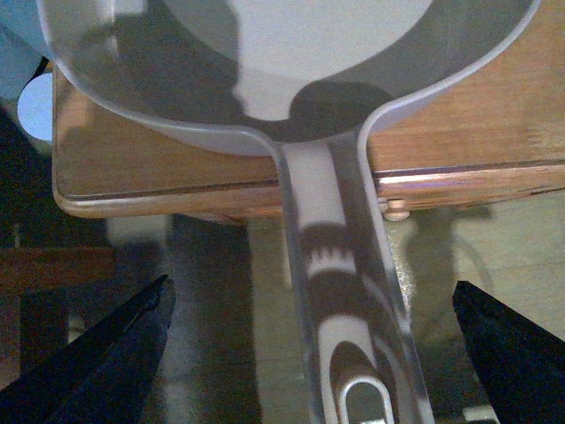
Estimate how far from the lens the point at (243,68) is. Tell me briefly.

About 19.4 centimetres.

Check whether the distance from the camera to the point at (79,18) exceeds 7 centimetres. Answer yes or no.

Yes.

Tell me the distance from the viewpoint to the point at (305,71). Tell me briefly.

Somewhere near 19.1 centimetres.

Estimate how far from the lens the point at (164,256) is. Tell me briefly.

Depth: 69.5 centimetres.

Seen from the camera, which is farther off, the point at (288,374) or the point at (246,80)? Answer in a sentence.

It would be the point at (288,374).

Let me know the depth of the point at (397,44). Tell me briefly.

Maybe 19.1 centimetres.

